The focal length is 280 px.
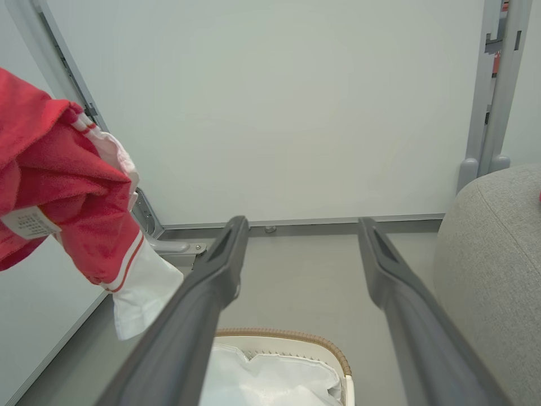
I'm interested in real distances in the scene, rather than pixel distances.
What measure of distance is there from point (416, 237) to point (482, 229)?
501mm

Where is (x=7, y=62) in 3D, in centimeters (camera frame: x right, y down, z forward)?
(-56.7, -30.3, 63.3)

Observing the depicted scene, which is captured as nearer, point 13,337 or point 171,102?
point 13,337

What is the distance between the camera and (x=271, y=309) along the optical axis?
0.719 m

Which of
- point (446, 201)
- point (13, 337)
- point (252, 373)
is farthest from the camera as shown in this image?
point (446, 201)

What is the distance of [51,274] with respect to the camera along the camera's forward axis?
672mm

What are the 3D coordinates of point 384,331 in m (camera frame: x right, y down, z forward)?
(0.251, 0.285, 0.579)

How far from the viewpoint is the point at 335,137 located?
72.1 centimetres

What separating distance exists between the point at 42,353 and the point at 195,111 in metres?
0.684

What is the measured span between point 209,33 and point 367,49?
1.166ft

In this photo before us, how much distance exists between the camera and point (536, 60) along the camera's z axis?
1.721ft

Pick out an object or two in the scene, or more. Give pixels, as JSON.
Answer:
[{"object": "clothing", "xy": [28, 168]}, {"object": "white hem", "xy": [143, 299]}, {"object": "white label", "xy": [29, 223]}]

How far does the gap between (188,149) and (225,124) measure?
153mm

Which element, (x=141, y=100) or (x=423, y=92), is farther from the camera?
(x=141, y=100)

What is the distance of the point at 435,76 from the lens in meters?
0.592

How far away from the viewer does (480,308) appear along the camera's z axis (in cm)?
29.8

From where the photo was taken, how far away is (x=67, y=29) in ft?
2.449

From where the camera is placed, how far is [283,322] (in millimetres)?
674
